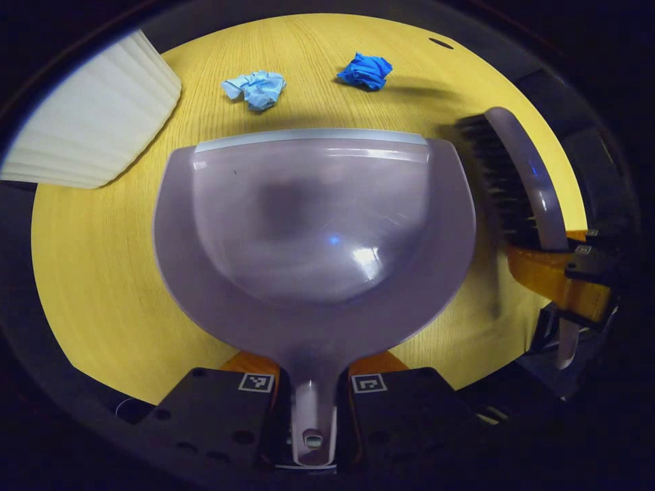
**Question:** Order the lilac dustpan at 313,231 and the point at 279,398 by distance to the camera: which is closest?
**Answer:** The nearer one is the point at 279,398.

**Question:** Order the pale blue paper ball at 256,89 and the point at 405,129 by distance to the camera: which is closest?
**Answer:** The nearer one is the pale blue paper ball at 256,89.

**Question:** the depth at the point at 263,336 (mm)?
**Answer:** 110 millimetres, roughly.

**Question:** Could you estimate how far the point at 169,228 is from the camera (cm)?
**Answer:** Close to 12 centimetres.

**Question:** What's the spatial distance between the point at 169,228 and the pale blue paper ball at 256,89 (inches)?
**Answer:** Straight line: 6 inches.

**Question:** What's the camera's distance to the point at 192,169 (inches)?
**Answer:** Depth: 5 inches.

